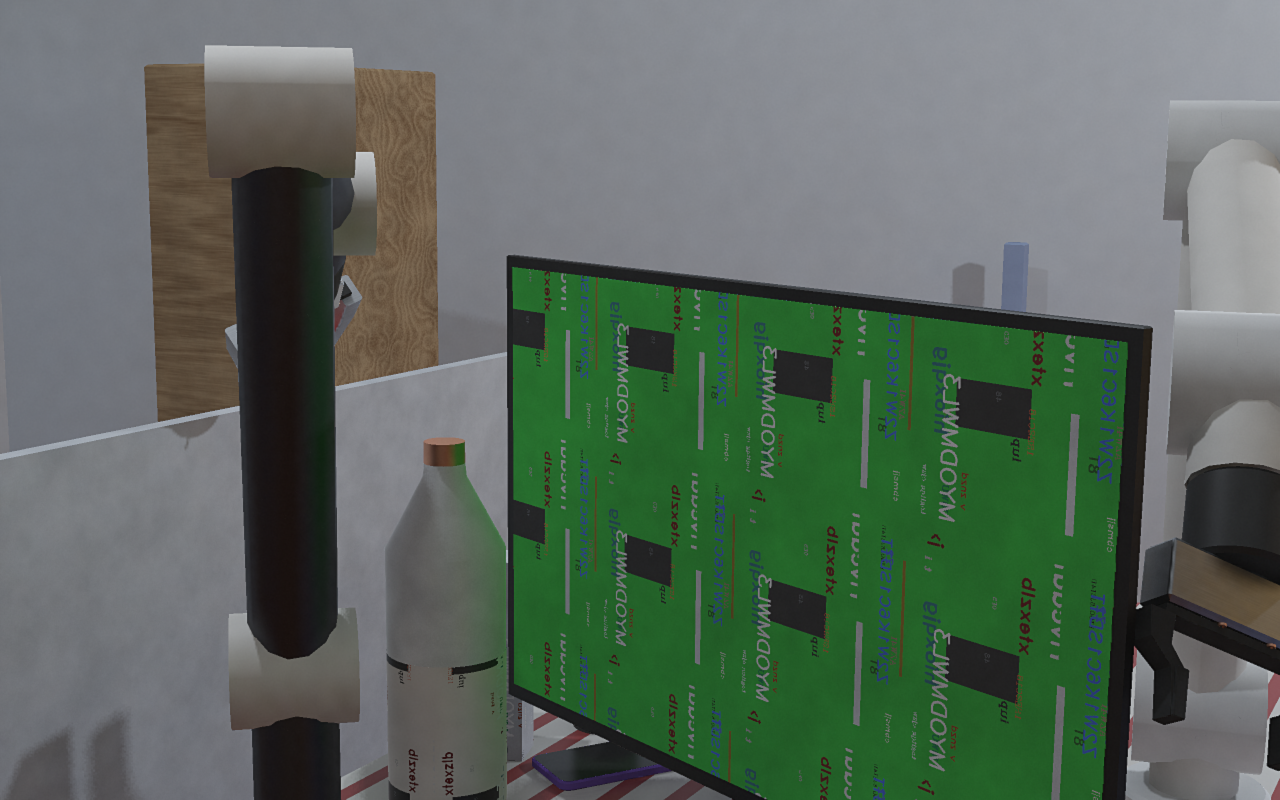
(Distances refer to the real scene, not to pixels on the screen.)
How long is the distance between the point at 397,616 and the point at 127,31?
3.025 m

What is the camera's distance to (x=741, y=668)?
1134 mm

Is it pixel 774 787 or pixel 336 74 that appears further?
pixel 774 787

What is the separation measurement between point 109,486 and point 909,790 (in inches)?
31.05

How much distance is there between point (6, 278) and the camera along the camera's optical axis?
13.180 ft

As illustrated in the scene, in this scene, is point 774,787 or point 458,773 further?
point 458,773

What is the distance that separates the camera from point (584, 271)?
4.035 ft

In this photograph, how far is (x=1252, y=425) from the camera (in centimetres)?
94.4

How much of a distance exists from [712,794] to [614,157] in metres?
2.482

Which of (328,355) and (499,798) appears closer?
(328,355)

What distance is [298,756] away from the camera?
1.155 m

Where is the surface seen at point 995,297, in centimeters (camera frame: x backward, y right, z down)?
(-357.1, 76.3, -22.0)

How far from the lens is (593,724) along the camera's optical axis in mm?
1276

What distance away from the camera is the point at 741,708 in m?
1.138

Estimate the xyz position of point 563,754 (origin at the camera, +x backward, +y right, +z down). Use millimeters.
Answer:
(-1419, -65, 302)

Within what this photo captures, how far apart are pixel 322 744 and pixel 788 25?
2.674m

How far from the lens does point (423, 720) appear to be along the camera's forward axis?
47.01 inches
